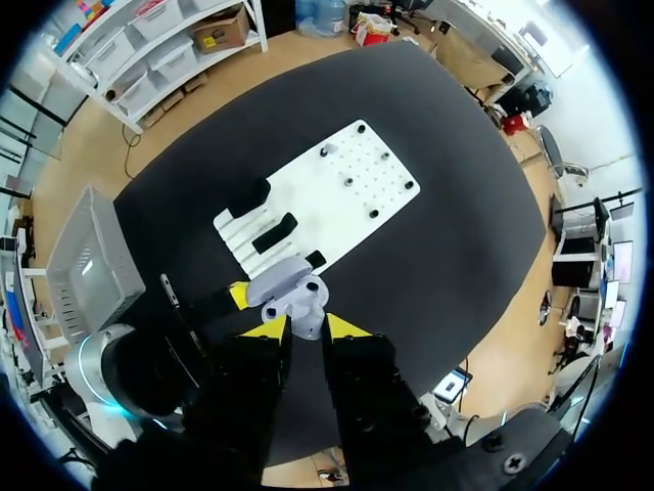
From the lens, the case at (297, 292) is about 14.1 centimetres away.
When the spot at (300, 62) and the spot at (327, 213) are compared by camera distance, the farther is the spot at (300, 62).
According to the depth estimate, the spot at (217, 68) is 112.9 centimetres from the camera.
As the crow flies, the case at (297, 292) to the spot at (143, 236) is 34.2 centimetres.
